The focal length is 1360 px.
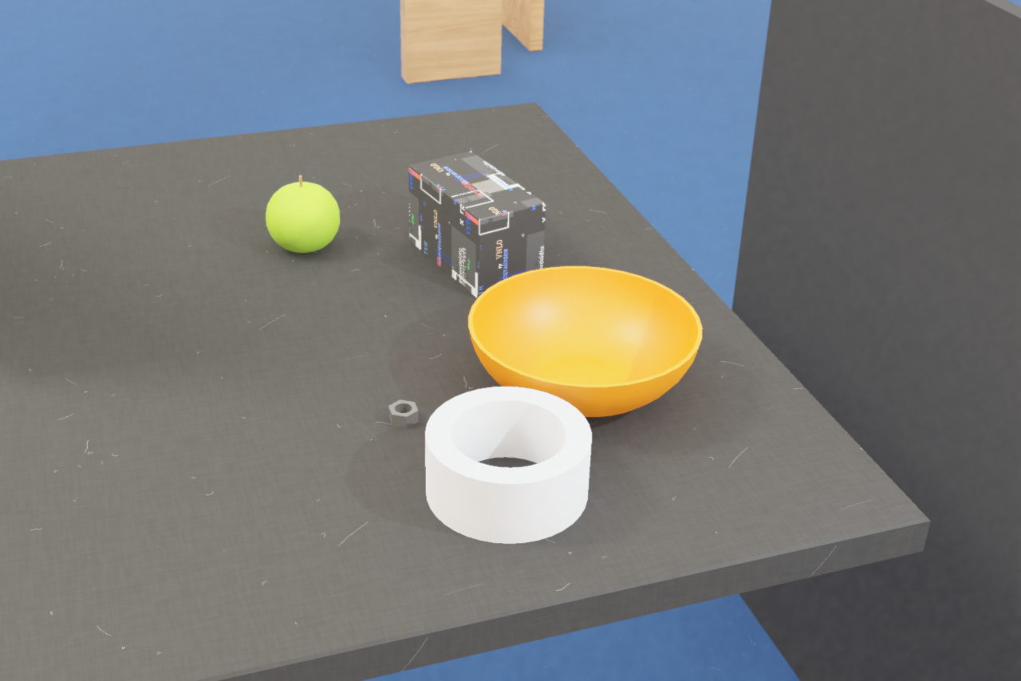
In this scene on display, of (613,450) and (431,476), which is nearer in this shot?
(431,476)

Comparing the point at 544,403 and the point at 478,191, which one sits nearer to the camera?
the point at 544,403

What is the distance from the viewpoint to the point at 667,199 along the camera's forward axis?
295.0cm

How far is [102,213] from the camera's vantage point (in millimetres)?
1253

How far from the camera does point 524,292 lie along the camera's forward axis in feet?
3.49

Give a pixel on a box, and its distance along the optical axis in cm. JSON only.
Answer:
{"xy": [475, 221], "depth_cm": 110.3}

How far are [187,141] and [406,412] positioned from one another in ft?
1.79

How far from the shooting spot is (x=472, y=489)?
0.85 meters

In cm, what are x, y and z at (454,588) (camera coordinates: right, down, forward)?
(-3.4, 15.2, 83.5)

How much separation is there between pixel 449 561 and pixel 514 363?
222 millimetres

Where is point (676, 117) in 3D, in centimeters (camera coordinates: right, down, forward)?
(40.7, -54.8, 334.6)

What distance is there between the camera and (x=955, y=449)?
1.35 meters

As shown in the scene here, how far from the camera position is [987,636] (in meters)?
1.35

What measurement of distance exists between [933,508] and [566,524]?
2.160 feet

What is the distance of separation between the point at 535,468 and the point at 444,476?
2.29 inches

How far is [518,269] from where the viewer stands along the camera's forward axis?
3.745 ft

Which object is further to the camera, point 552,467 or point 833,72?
point 833,72

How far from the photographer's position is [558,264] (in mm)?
1191
